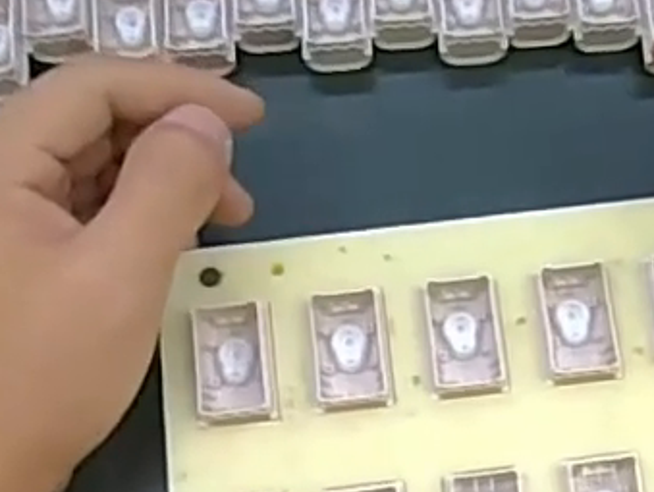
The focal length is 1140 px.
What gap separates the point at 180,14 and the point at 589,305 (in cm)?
16.3

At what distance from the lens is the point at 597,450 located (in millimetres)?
296

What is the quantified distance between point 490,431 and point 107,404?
0.100 m

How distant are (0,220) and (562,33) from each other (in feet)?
0.600

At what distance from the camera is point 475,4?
374mm

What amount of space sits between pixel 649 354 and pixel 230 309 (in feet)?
0.387

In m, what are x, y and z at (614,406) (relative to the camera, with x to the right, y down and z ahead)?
(0.078, 0.043, 0.301)

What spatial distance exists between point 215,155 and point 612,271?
0.374ft

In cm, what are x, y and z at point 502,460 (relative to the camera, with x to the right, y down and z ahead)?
(4.7, 5.7, 29.8)

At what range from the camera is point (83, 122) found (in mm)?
300

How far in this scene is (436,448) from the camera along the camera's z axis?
0.991ft

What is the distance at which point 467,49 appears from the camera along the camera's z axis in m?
0.365

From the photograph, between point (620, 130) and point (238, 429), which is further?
point (620, 130)

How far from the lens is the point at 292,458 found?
1.007ft

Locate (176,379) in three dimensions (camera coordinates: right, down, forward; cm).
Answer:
(-4.1, 3.7, 31.7)

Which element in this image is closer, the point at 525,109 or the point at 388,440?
the point at 388,440

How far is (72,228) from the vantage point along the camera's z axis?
290 mm

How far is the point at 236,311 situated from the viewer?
327 mm

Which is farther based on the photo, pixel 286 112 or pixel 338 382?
pixel 286 112

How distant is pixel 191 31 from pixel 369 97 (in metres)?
0.060

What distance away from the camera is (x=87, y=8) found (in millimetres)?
381
